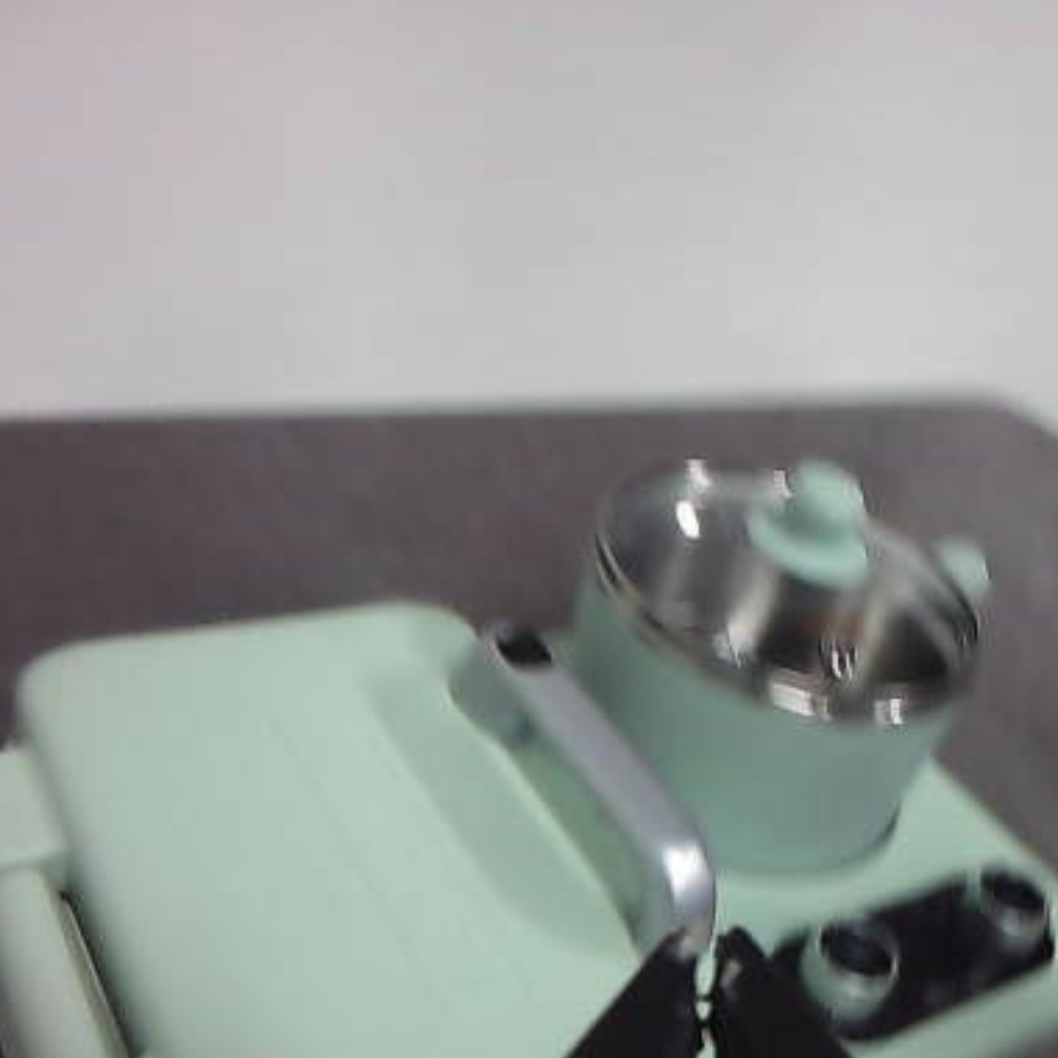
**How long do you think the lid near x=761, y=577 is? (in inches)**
6.1 inches

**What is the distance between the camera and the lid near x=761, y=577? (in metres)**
0.477 metres

